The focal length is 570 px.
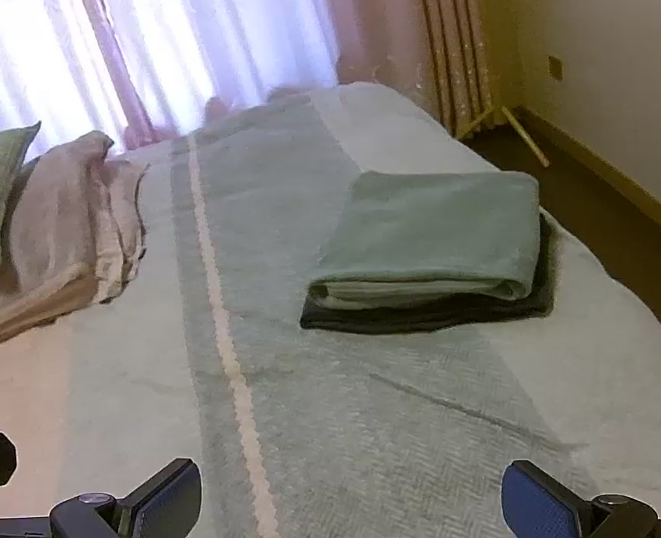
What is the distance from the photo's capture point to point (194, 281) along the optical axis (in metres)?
0.973

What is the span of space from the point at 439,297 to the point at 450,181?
0.240 m

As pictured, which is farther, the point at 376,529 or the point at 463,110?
the point at 463,110

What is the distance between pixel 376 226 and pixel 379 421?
12.83 inches

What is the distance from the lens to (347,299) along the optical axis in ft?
2.598

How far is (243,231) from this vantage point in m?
1.061

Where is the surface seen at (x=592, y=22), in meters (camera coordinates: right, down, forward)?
(0.883, -0.870, 1.699)

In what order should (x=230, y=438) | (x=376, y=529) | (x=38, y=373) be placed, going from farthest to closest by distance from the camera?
(x=38, y=373) > (x=230, y=438) > (x=376, y=529)

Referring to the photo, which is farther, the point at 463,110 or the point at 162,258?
the point at 463,110

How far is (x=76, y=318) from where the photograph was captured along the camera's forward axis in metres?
0.980

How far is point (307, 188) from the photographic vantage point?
3.689ft

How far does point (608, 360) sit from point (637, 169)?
4.962ft

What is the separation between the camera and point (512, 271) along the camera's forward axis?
2.305ft

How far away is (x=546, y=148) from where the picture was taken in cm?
233.3

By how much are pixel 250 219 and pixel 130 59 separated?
3.993 ft

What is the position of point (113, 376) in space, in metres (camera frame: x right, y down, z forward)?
(-0.338, 0.161, 0.837)

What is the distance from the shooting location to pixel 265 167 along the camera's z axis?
1.246m

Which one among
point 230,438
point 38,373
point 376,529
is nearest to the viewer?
point 376,529

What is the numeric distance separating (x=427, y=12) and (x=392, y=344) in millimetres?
1690

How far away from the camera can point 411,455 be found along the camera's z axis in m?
0.607

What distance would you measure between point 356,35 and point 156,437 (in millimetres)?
1751

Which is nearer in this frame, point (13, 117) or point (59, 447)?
point (59, 447)

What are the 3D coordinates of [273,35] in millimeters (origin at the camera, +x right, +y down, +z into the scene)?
(-210, -854, 1971)
